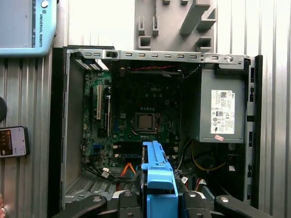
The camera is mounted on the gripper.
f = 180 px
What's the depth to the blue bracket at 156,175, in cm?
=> 12.6 cm.
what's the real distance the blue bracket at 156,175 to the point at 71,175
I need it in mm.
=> 326 mm.
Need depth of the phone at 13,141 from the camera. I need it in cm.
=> 45.5 cm.
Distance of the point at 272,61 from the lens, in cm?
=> 47.8 cm.
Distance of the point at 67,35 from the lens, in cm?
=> 47.2 cm.
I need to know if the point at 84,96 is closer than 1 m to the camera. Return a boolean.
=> True
